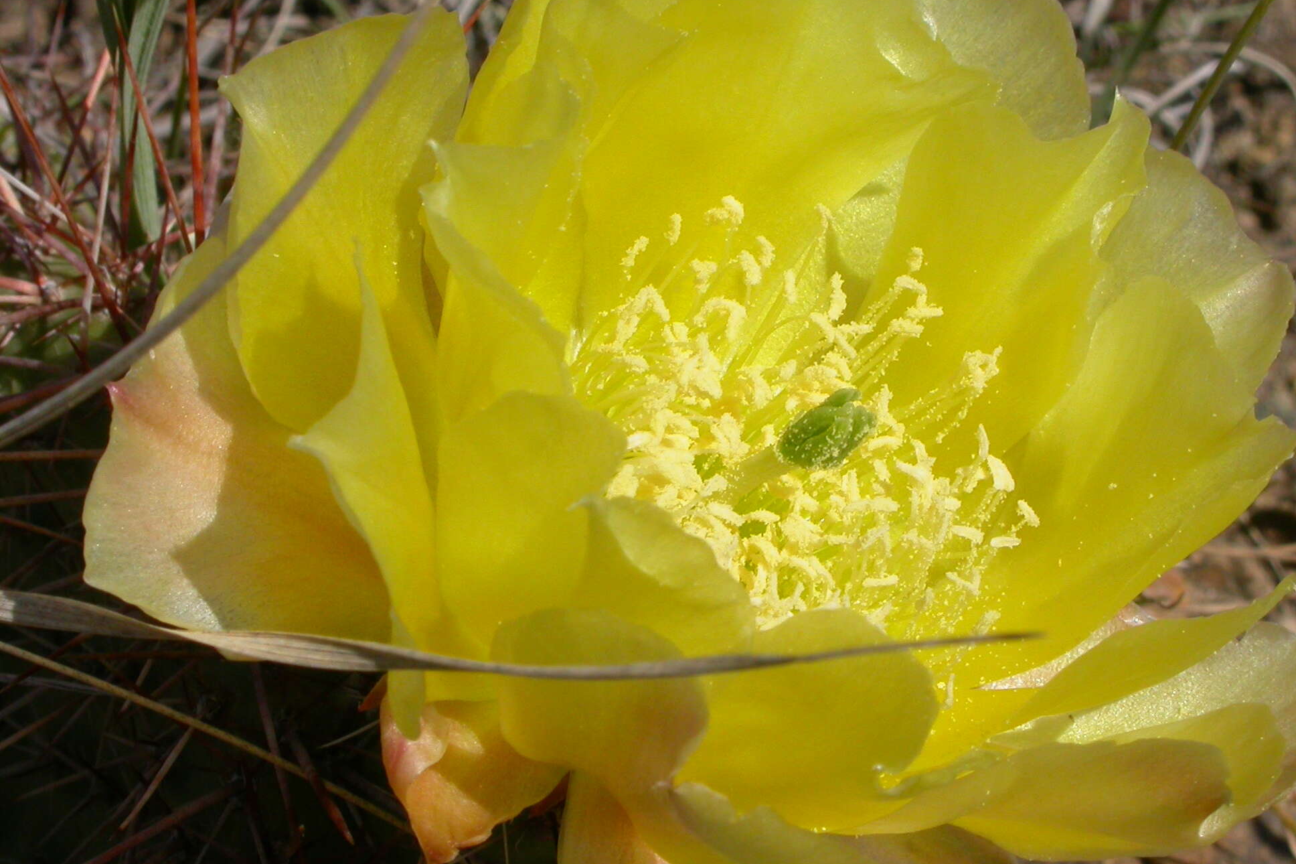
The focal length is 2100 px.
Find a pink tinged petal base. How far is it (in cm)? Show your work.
Position in the image: (221, 497)
Opposite edges: (160, 303), (300, 631)
Size in pixels = √((300 - 160)² + (631 - 303)²) = 357 px
True size ≈ 1.8 cm
Distance from the camera = focal length · true size / size in pixels = 2100 · 1.8 / 357 = 10.6 cm
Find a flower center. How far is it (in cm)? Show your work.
Position in the image: (798, 432)
Opposite edges: (625, 267), (995, 614)
Size in pixels = √((995 - 625)² + (614 - 267)²) = 507 px
True size ≈ 3.1 cm
Distance from the camera = focal length · true size / size in pixels = 2100 · 3.1 / 507 = 12.8 cm
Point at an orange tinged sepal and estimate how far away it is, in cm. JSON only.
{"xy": [458, 775], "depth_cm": 10.3}
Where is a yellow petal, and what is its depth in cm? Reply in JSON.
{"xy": [770, 102], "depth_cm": 12.3}
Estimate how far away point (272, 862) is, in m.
0.112
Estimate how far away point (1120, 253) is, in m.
0.125
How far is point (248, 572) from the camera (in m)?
0.104
